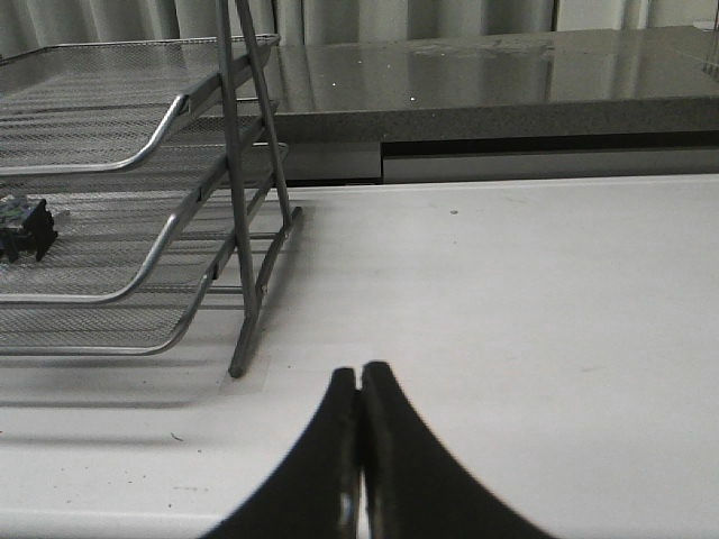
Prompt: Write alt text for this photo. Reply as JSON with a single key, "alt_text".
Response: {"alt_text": "A grey metal mesh tray rack stands on a white surface, with a dark glossy slab behind it and black gripper tips in the foreground."}

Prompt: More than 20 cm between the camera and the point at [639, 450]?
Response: Yes.

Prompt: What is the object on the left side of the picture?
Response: It is a grey metal rack with tiered mesh trays.

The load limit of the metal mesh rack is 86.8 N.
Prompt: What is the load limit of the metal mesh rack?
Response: The load limit of the metal mesh rack is 86.8 N.

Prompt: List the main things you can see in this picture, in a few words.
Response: Mesh tray rack, white tabletop, dark stone-like slab, small dark object, gripper tips

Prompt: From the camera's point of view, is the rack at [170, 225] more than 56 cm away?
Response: No.

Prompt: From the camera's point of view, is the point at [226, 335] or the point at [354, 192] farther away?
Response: point at [354, 192]

